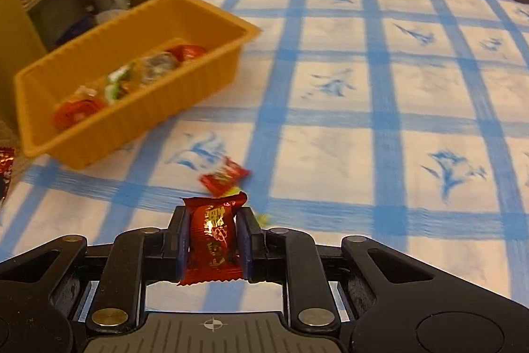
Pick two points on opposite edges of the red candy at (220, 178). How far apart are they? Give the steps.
Actual span ≈ 3.6 cm
Endpoints: (207, 188), (239, 164)
Apparent span = √((239 − 207)² + (188 − 164)²) = 40 px
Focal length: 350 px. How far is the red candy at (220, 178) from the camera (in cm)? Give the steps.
Distance from the camera = focal length × actual span ÷ apparent span = 350 × 3.6 ÷ 40 = 31.5 cm
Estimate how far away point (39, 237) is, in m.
0.316
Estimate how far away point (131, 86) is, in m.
0.446
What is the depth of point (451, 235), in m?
0.223
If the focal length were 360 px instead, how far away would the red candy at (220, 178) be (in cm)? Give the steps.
Distance from the camera = focal length × actual span ÷ apparent span = 360 × 3.6 ÷ 40 = 32.4 cm
